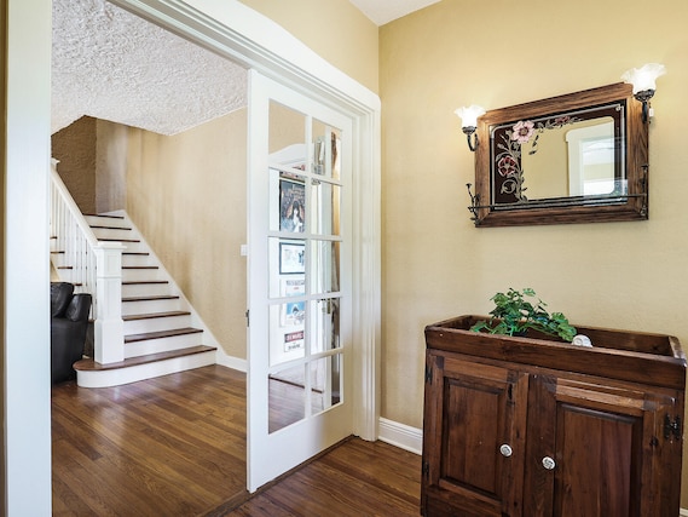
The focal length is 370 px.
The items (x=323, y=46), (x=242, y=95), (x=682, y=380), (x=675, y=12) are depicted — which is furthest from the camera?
(x=242, y=95)

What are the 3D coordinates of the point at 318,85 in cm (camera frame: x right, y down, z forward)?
(-13, -94, 202)

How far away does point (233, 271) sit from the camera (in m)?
3.99

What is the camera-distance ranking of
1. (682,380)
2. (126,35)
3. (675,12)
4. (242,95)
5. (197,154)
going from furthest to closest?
(197,154) > (242,95) > (126,35) > (675,12) > (682,380)

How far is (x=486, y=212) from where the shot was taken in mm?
1950

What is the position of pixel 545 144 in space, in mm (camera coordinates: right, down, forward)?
(993, -558, 1781)

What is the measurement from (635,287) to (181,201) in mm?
4579

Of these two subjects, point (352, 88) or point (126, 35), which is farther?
point (126, 35)

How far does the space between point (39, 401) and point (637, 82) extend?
2355 mm

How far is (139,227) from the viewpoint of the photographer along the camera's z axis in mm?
5413

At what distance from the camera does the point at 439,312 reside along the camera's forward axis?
2.17 metres

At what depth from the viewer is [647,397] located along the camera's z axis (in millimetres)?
1145

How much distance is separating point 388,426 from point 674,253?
69.6 inches

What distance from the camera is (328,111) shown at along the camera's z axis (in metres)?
2.22

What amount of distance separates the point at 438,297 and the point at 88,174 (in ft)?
20.6

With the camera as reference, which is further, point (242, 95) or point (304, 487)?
point (242, 95)

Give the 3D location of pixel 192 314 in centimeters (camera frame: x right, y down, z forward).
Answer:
(-180, 66, 451)

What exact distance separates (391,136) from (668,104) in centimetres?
139

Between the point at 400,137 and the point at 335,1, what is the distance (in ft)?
2.77

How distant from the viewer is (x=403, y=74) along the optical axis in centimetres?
234

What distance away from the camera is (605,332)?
5.07ft

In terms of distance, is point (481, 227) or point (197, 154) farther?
point (197, 154)

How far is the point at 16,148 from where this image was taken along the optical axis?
1.05 metres
